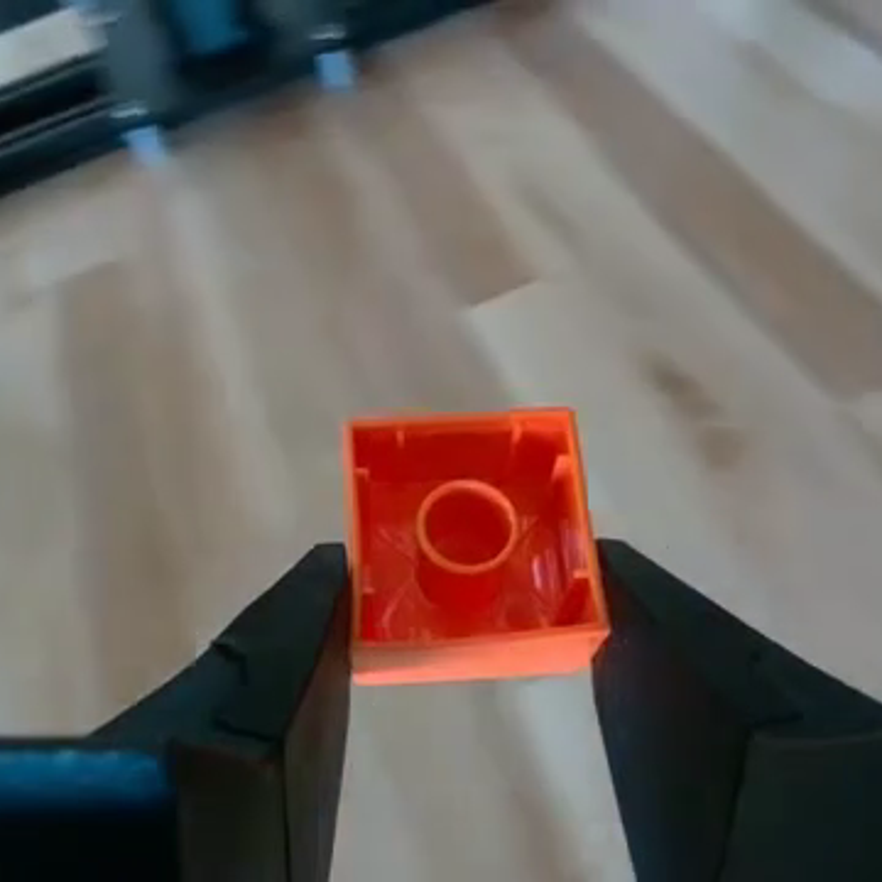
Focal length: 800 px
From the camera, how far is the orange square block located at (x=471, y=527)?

103 mm

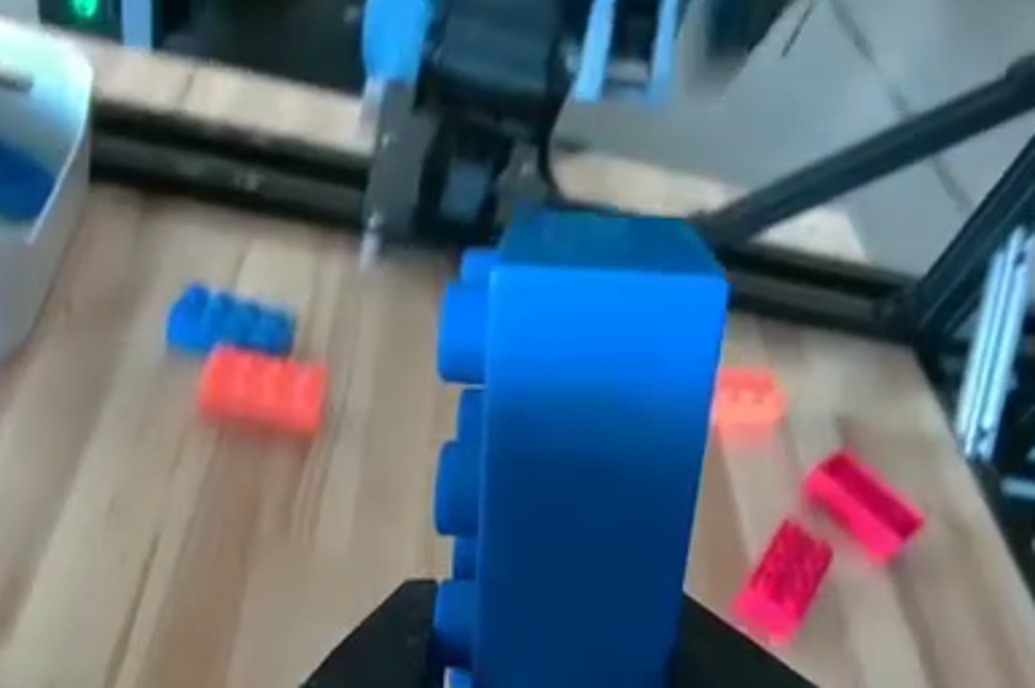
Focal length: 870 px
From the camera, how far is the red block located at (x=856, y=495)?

502 mm

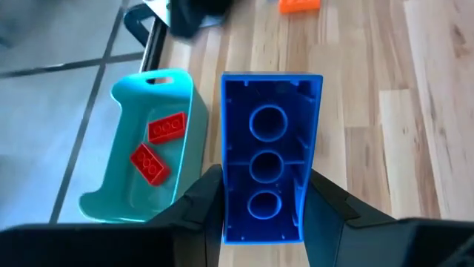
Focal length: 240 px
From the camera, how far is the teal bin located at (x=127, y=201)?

359 mm

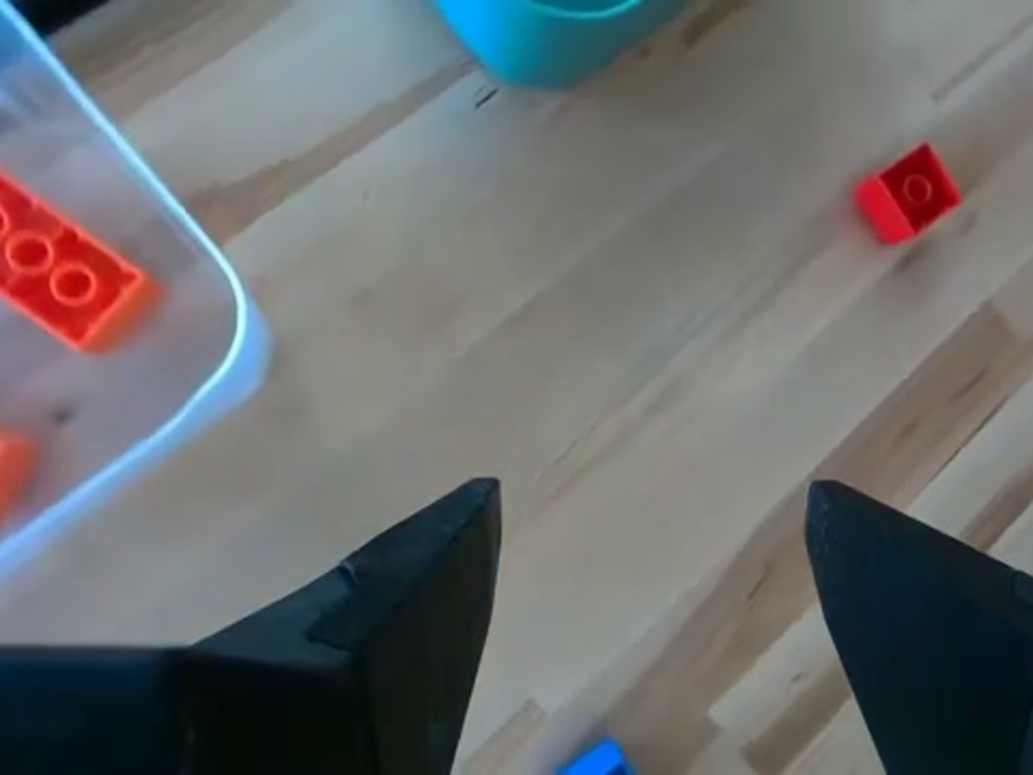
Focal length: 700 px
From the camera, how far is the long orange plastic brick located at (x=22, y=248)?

225 mm

